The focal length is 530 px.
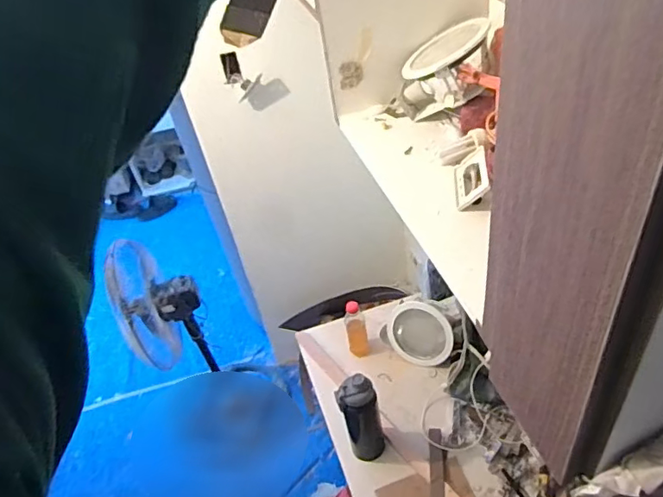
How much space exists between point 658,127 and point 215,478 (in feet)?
7.93

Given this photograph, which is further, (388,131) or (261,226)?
(261,226)

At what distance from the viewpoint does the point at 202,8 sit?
225 mm

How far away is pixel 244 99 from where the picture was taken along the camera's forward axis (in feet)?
6.05

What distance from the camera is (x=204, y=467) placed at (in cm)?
239.1

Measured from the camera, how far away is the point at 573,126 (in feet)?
1.16

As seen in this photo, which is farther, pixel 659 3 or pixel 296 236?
pixel 296 236

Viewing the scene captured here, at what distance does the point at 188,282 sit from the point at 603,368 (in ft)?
5.92

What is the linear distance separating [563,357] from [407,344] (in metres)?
1.00

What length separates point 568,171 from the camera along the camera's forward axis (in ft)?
1.22

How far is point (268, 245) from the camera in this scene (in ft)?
7.50

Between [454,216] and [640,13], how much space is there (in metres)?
0.61

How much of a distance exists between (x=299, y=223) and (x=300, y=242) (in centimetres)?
9.0

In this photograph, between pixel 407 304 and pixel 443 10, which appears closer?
pixel 443 10

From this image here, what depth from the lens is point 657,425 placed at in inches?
17.91

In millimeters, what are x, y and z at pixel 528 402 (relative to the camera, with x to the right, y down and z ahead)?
(218, 170, 551)

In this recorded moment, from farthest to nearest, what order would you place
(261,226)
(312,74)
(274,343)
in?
1. (274,343)
2. (261,226)
3. (312,74)

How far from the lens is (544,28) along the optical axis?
0.36 metres

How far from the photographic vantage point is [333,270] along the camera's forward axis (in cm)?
245.0

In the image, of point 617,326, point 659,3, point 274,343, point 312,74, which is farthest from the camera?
point 274,343

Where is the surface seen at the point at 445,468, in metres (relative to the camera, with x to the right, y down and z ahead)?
(0.266, 0.514, 1.176)

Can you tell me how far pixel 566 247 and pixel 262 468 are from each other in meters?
2.17

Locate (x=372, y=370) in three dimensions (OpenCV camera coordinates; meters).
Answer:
(0.117, 0.343, 1.466)
